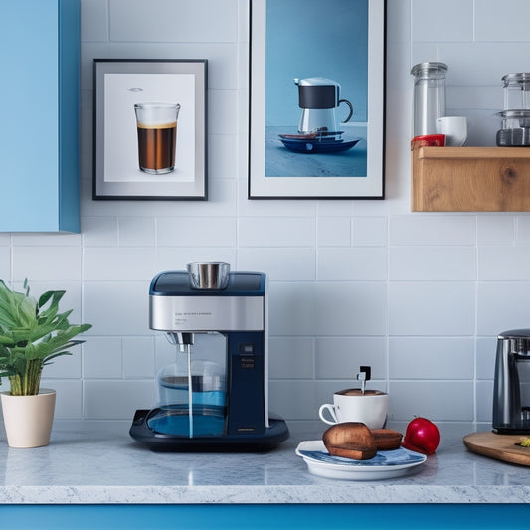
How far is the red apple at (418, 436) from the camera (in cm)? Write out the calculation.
Endpoints: (405, 430), (439, 441)
Physical span ≈ 8.3 cm
Apparent span = √((439 − 405)² + (441 − 430)²) = 36 px
Focal length ≈ 770 px
Distance = focal length × physical span ÷ apparent span = 770 × 8.3 ÷ 36 = 177.5 cm
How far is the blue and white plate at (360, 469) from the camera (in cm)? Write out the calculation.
Endpoints: (295, 451), (425, 464)
Physical span ≈ 27.0 cm
Apparent span = √((425 − 295)² + (464 − 451)²) = 131 px
Distance = focal length × physical span ÷ apparent span = 770 × 27.0 ÷ 131 = 158.7 cm
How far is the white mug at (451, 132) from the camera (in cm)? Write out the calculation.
Endpoints: (436, 131), (467, 131)
Physical span ≈ 8.1 cm
Apparent span = 467 − 436 = 31 px
Distance = focal length × physical span ÷ apparent span = 770 × 8.1 ÷ 31 = 201.2 cm
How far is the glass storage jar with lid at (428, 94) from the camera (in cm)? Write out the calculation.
Endpoints: (428, 61), (432, 134)
Physical span ≈ 19.1 cm
Apparent span = √((432 − 428)² + (134 − 61)²) = 73 px
Distance = focal length × physical span ÷ apparent span = 770 × 19.1 ÷ 73 = 201.5 cm
